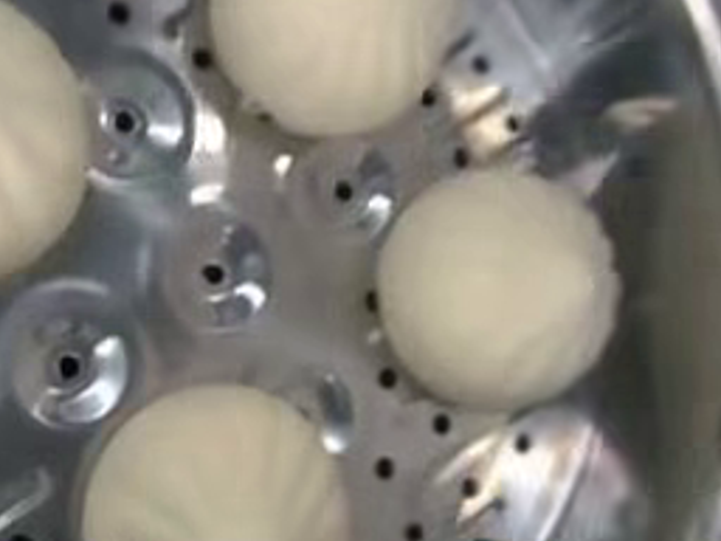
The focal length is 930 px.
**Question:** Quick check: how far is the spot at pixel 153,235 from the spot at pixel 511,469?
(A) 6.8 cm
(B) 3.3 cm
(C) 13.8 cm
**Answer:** (C) 13.8 cm

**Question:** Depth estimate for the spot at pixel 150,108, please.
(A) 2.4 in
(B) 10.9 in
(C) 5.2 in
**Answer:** (B) 10.9 in

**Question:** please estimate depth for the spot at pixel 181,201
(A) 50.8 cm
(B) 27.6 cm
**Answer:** (B) 27.6 cm

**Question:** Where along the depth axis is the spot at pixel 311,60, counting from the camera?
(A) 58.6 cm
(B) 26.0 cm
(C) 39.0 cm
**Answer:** (B) 26.0 cm

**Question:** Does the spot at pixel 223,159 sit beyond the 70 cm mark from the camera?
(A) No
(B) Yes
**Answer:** (A) No

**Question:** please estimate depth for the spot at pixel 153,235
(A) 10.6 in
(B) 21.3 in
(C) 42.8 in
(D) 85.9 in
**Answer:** (A) 10.6 in

